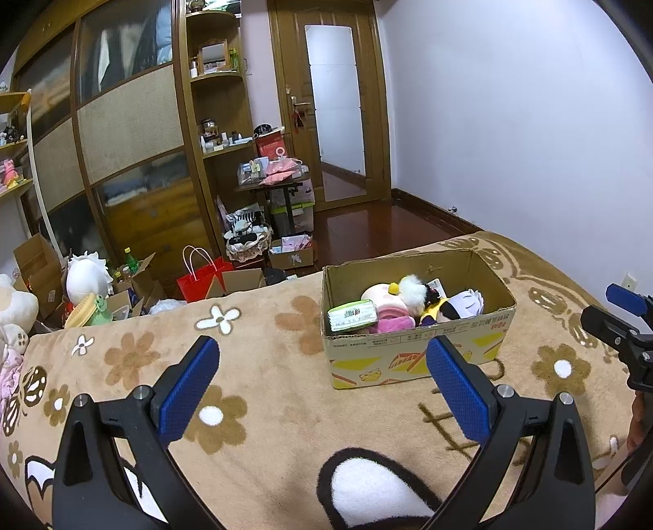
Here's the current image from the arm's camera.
(1) Camera-to-tan flowered blanket @ <265, 366> range? No need to be exact.
Solution: The camera is 0.36 m from the tan flowered blanket @ <265, 366>.
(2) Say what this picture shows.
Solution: It shows a bedroom where grippers with blue pads reach over a patterned bed that has an open box of soft toys and other small items on it.
(3) Guess how far the door @ <335, 105> is from the lens. No need to be exact.
Solution: That's 1.76 m.
(4) distance camera the white fluffy toy @ <412, 289>
No need to be exact.
Solution: Its depth is about 0.35 m.
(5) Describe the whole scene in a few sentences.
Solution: An open box holding soft toys and a few other items sits on a bed covered with a tan flowered blanket, with black and blue gripper jaws in the foreground. Behind the bed are a large wardrobe with sliding doors, open shelves and a wooden door with a tall glass or mirrored panel. More boxes, a red bag and white plush toys are gathered on the far side of the bed.
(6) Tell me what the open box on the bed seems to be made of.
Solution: It seems to be made of cardboard.
(7) camera-to-red paper bag @ <202, 281> minus camera-to-cardboard box @ <416, 346>? No need to be exact.
Solution: Approximately 0.61 m.
